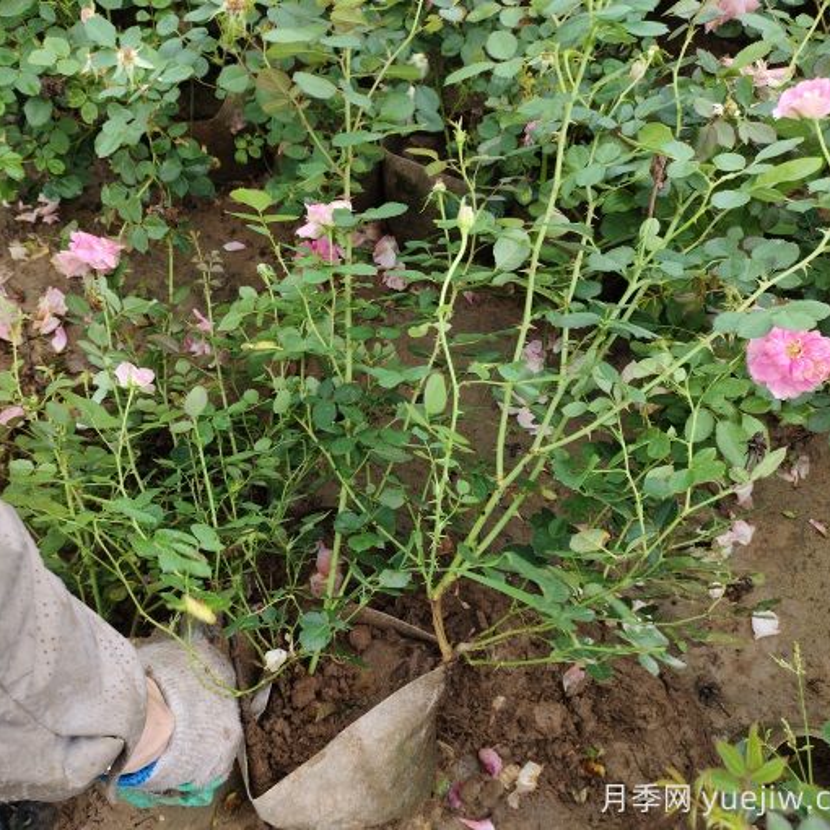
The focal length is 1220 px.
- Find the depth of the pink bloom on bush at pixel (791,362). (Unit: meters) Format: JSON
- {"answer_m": 0.754}
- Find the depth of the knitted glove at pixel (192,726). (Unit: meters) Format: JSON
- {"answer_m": 0.846}
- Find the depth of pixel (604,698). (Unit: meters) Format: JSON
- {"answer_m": 0.950}
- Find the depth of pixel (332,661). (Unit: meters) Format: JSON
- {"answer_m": 0.923}
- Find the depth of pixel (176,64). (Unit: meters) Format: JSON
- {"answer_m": 0.862}
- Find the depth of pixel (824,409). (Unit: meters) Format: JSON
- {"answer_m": 0.943}
